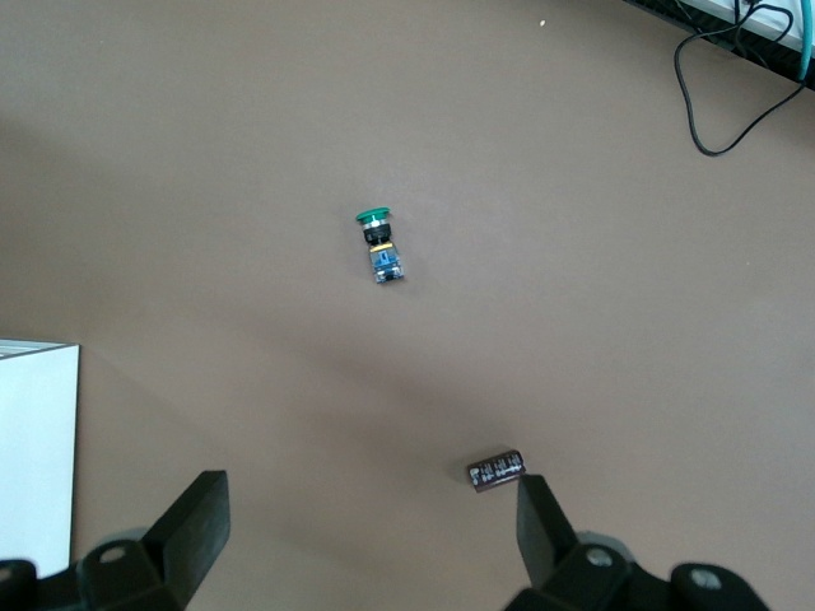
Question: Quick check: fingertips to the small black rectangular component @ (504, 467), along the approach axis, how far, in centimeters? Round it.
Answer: Approx. 37 cm

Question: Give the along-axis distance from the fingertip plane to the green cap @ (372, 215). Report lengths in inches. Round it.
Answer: Approx. 15 in

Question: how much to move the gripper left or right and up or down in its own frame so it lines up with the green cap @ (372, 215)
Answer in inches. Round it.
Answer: Left by 1 in and up by 5 in

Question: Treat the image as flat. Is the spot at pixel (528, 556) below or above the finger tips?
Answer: Below

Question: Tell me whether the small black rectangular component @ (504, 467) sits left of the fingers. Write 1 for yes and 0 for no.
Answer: 0

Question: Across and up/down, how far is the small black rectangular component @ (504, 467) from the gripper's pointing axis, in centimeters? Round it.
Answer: Right by 12 cm and down by 16 cm

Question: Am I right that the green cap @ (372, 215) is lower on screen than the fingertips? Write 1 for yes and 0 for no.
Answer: 0

